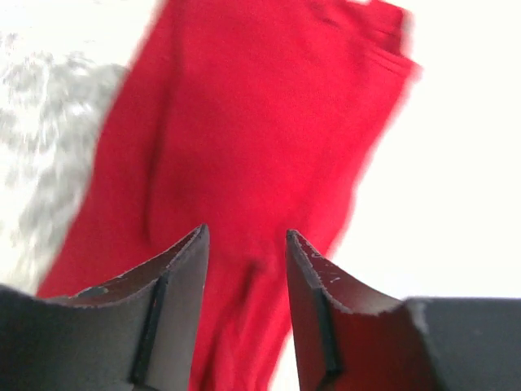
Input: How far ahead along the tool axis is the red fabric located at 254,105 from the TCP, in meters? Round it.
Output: 0.12 meters
